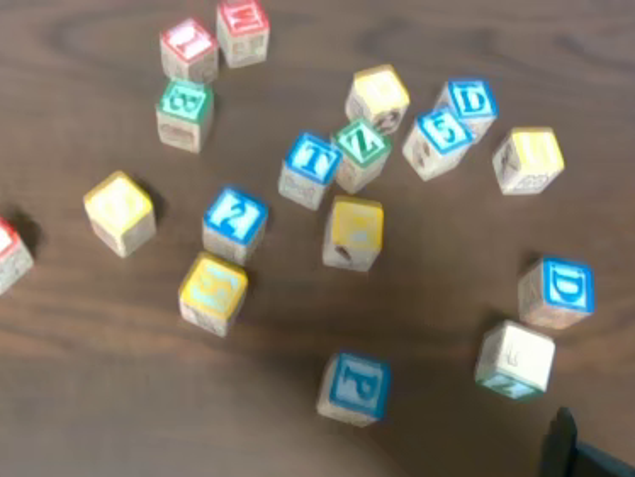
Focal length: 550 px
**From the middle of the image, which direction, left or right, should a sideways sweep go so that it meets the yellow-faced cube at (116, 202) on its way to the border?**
Left.

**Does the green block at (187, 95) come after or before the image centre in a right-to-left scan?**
After.

